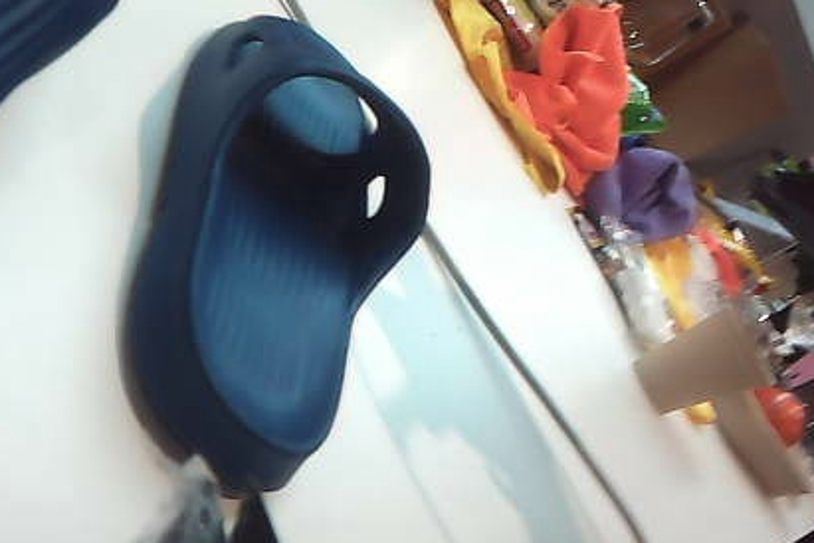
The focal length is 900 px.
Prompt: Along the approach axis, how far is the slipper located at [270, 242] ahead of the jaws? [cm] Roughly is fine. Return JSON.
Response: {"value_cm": 24}

